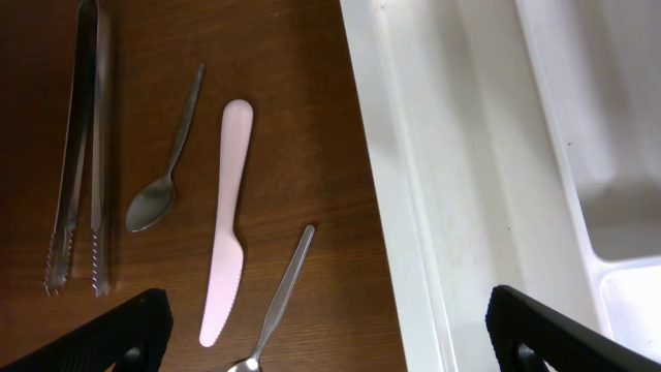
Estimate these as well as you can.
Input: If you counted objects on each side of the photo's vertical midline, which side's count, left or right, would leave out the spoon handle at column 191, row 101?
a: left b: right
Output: b
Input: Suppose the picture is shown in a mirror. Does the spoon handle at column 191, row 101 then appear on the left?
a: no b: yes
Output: a
